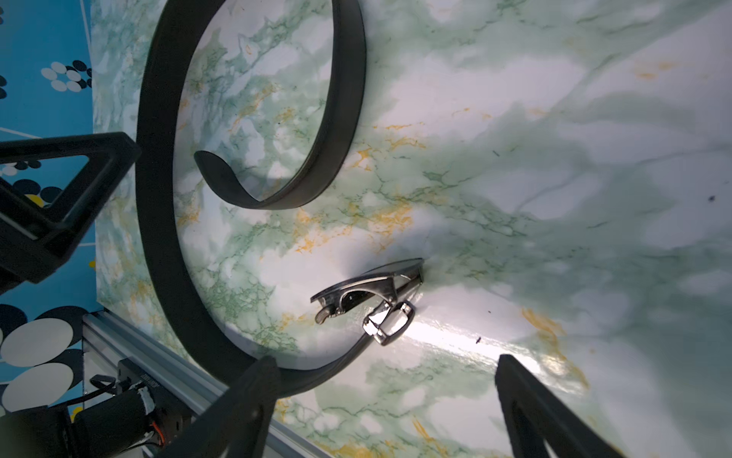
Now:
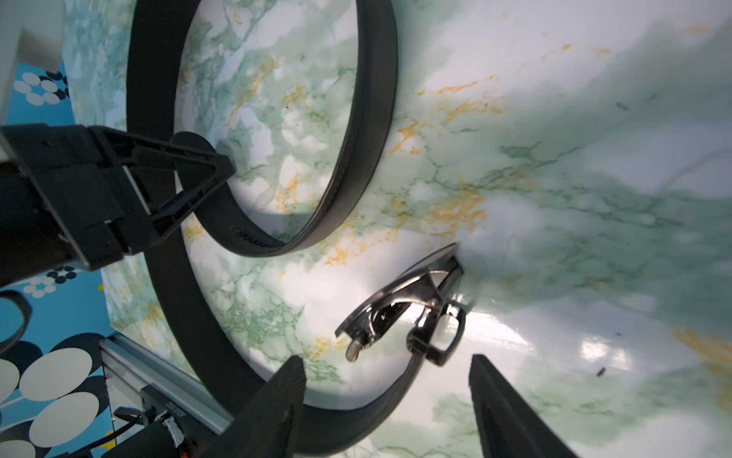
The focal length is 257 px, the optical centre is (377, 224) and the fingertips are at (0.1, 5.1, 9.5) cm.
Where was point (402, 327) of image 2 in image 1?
[360, 310]
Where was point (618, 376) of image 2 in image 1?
[489, 343]
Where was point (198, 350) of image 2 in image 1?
[182, 322]
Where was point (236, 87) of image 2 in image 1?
[240, 102]
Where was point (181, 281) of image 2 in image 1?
[171, 260]
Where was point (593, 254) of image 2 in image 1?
[476, 253]
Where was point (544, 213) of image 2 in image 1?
[448, 222]
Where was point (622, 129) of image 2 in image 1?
[496, 169]
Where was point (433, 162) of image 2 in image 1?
[379, 178]
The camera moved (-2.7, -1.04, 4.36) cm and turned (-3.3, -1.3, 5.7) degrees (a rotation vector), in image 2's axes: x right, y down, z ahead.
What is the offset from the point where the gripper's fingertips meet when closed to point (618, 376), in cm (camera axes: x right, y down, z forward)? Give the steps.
Same point in image 1: (489, 343)
Lens distortion: small
Corrected for the turn = (489, 343) rotated by (3.3, 1.3, -5.7) degrees = (504, 315)
Disparity in x = 504 - 618 = -114 px
Pixels from centre = 504 - 377 = 127 px
Depth = (focal length × move right - pixels from centre × move ahead) / disparity = (257 × (-2.7) - 127 × 4.36) / (-114) = (-693.9 - 553.72) / (-114) = -1247.62 / (-114) = 10.9 cm
Right of the camera ≈ 10.3 cm
Down from the camera ≈ 6.0 cm
From the fingertips = (right, down, depth) - fingertips = (10.3, 6.0, 10.9) - (0.1, 5.1, 9.5) = (10.2, 0.9, 1.4) cm
Between the fingers? no
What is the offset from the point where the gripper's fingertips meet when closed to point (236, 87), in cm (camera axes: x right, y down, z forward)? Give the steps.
Same point in image 1: (240, 102)
Lens distortion: small, but non-square pixels can throw off triangulation
Estimated depth ≈ 20.2 cm
Right of the camera ≈ -11.2 cm
Down from the camera ≈ -10.1 cm
From the fingertips = (right, down, depth) - fingertips = (-11.2, -10.1, 20.2) - (0.1, 5.1, 9.5) = (-11.3, -15.2, 10.7) cm
Between the fingers? no
